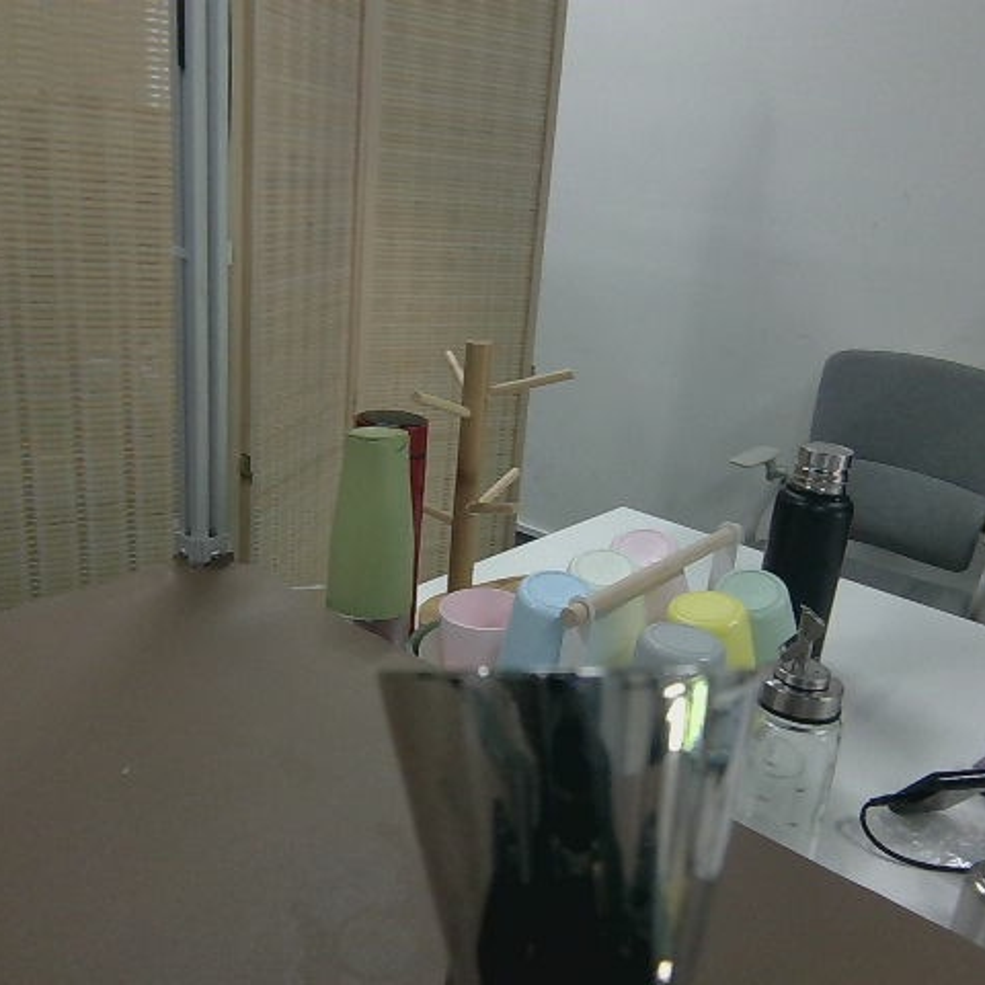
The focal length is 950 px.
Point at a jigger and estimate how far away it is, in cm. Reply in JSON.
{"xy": [569, 791], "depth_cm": 18.8}
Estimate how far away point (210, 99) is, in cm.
67.0
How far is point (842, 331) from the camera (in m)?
2.299
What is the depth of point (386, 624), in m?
0.771
